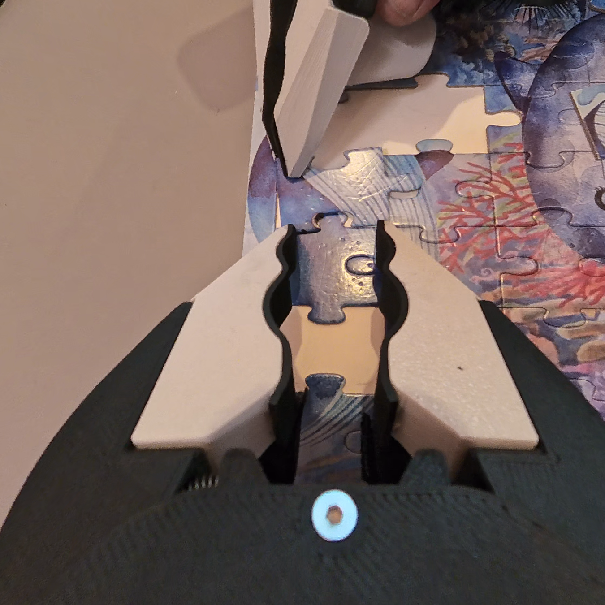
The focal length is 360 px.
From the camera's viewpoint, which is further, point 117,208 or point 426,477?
point 117,208

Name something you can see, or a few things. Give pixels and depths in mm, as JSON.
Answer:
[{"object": "puzzle", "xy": [559, 300], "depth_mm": 135}]

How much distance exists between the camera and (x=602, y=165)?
137 mm

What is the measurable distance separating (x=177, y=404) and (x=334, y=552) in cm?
3.9

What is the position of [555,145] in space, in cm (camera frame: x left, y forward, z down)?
(-11.1, 14.1, -6.9)

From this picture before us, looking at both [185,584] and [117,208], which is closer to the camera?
[185,584]

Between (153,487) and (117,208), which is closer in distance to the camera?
(153,487)

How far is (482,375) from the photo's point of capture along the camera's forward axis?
7.2 centimetres

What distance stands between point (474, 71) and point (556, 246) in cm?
8.9

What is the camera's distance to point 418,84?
0.506 feet

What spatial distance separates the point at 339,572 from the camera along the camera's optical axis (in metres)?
0.05

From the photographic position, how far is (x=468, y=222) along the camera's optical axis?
0.472 ft

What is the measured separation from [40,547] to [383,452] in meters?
0.11

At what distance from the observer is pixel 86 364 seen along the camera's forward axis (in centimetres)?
16.3

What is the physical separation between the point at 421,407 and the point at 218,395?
0.128 ft

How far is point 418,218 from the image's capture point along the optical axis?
148mm

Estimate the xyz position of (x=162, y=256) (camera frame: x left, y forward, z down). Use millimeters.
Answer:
(60, 164, -22)

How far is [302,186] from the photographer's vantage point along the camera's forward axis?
158mm
